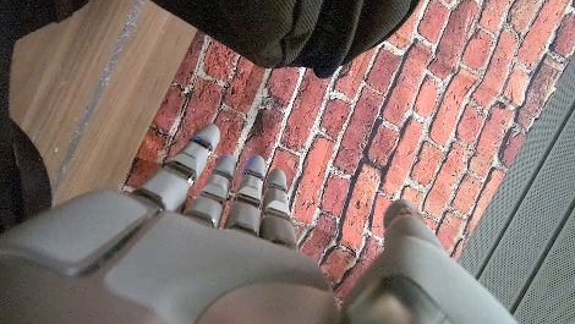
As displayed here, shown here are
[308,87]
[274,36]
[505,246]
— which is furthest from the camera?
[505,246]

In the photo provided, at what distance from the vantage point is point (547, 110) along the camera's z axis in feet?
4.614

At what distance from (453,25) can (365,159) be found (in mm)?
367

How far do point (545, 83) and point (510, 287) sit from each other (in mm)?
988

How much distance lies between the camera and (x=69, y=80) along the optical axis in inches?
9.43

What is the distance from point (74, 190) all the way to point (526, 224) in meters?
1.777

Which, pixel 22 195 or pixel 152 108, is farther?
pixel 152 108

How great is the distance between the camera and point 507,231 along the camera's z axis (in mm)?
1411

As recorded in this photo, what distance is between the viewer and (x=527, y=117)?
73.3 cm

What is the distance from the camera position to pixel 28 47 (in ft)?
0.597

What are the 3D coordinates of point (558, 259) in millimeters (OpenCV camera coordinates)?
(1155, 387, 1195)

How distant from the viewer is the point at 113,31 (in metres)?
0.268

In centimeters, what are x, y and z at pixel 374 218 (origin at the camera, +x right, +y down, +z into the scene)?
(21.2, 12.7, 66.7)

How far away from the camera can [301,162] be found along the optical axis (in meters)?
0.606

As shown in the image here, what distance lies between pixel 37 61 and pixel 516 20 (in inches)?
37.00

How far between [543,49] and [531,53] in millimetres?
33

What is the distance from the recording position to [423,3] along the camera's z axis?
0.647 m

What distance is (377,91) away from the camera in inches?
25.50

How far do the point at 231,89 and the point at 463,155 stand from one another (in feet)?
1.968

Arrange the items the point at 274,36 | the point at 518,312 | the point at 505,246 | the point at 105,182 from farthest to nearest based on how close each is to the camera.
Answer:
the point at 505,246 → the point at 518,312 → the point at 105,182 → the point at 274,36

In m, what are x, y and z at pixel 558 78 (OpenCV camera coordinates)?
(0.703, -0.200, 0.732)

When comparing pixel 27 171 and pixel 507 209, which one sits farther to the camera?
pixel 507 209

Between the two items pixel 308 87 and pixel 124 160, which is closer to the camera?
pixel 124 160
